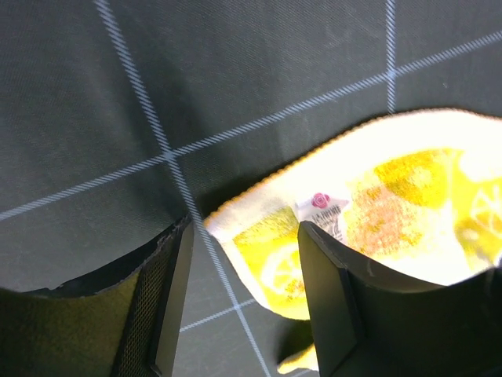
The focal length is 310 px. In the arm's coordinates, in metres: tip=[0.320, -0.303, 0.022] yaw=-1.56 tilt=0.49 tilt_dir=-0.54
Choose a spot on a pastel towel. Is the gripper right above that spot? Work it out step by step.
Pastel towel: at (405, 188)
Spot straight below the gripper: (242, 224)
Offset right in the image ≈ 0.093 m
Offset up in the image ≈ 0.009 m
Image right, in the arm's axes = (cos(yaw), sin(yaw)) = (cos(-1.56), sin(-1.56)) = (0.011, -1.000)
Image up, in the arm's axes = (-sin(yaw), cos(yaw)) = (1.000, 0.011)
Move = offset right × image right + offset up × image up = 0.093 × (0.011, -1.000) + 0.009 × (1.000, 0.011) = (0.010, -0.093) m
Goal = tip + move = (0.320, -0.303) + (0.010, -0.093) = (0.330, -0.396) m
Distance to move = √(0.010² + (-0.093)²) = 0.094 m
Lined up (within 0.02 m)? 0.094 ≥ 0.02, so no
